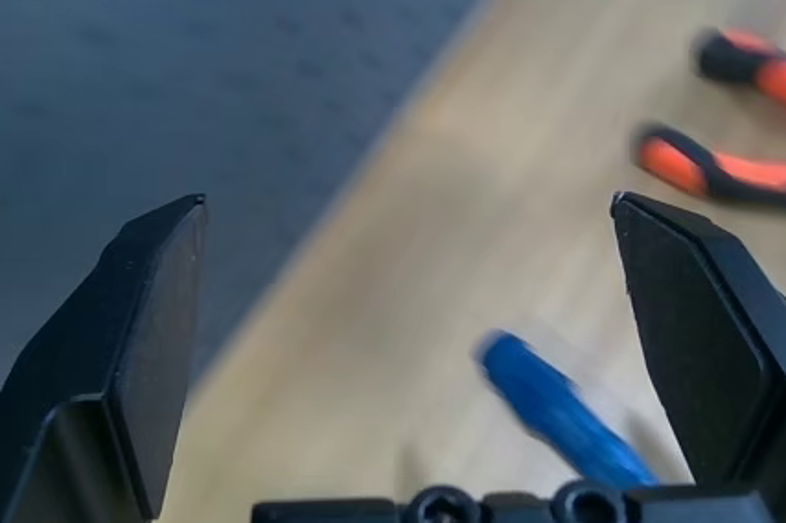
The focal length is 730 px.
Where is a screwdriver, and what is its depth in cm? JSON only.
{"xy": [551, 406], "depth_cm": 23.1}
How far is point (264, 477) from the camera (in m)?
0.261
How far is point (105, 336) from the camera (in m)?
0.085
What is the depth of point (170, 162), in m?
0.214
